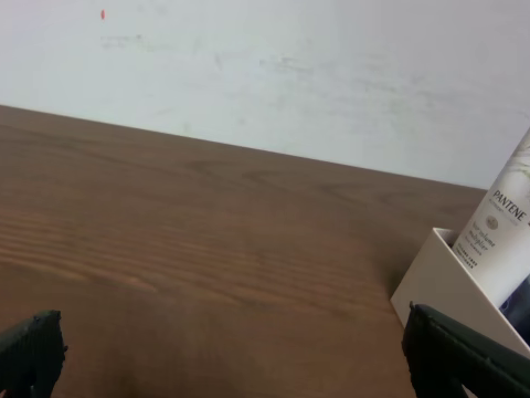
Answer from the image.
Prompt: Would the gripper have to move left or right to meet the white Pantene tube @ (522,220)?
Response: right

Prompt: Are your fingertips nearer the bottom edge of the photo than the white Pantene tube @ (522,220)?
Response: yes

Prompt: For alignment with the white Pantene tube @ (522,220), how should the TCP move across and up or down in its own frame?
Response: right 19.7cm, down 4.4cm

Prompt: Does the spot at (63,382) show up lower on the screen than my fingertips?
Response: yes

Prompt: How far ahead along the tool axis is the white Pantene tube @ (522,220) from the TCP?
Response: 13.7cm

